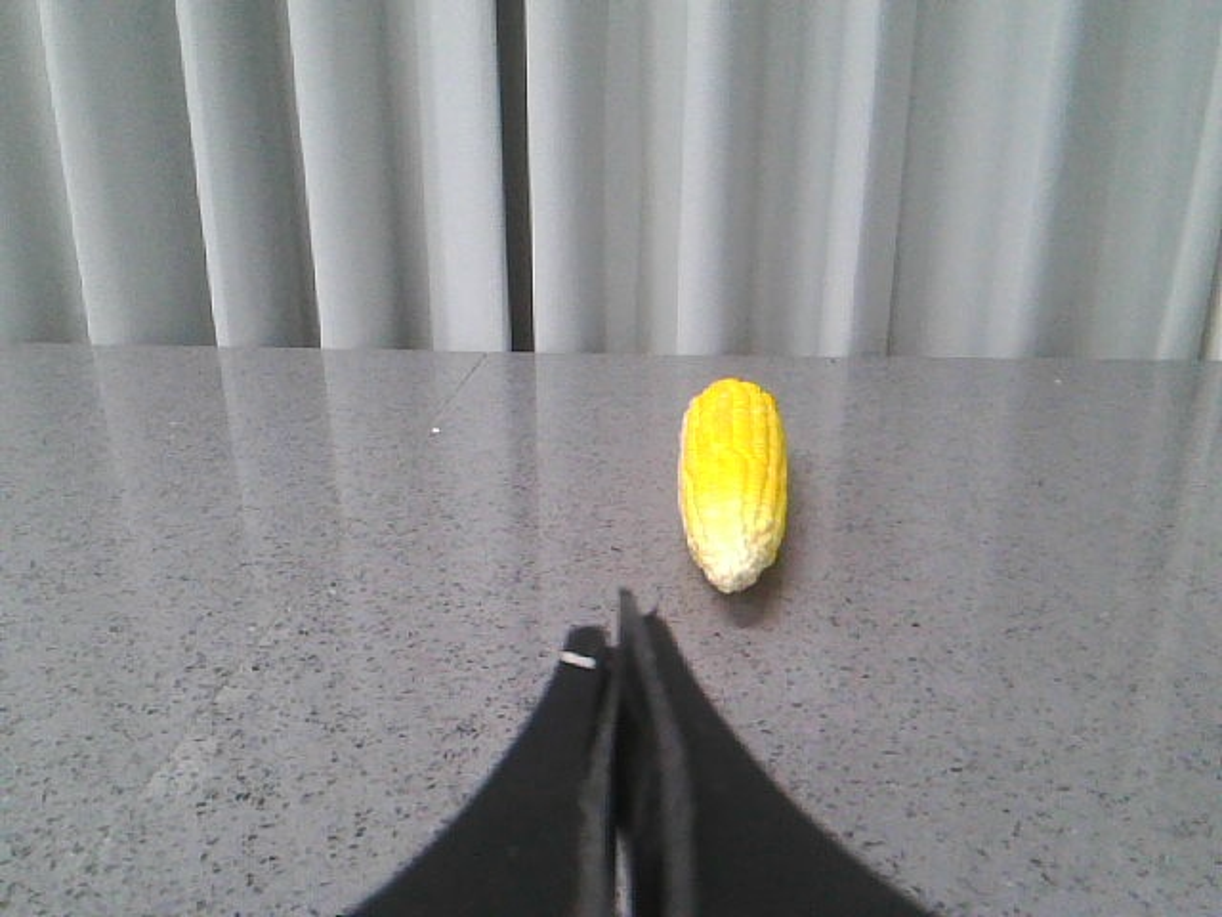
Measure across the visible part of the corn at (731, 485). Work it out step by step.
True size ≈ 4.6 cm
Edge pixels: (678, 485), (787, 485)
Size in pixels = 787 - 678 = 109 px
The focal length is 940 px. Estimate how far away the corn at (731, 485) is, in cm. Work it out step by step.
Depth = focal length × true size / size in pixels = 940 × 4.6 / 109 = 39.7 cm
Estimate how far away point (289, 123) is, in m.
0.747
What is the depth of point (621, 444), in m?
0.548
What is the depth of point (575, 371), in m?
0.703
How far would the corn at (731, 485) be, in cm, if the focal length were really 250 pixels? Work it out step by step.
Depth = focal length × true size / size in pixels = 250 × 4.6 / 109 = 10.6 cm
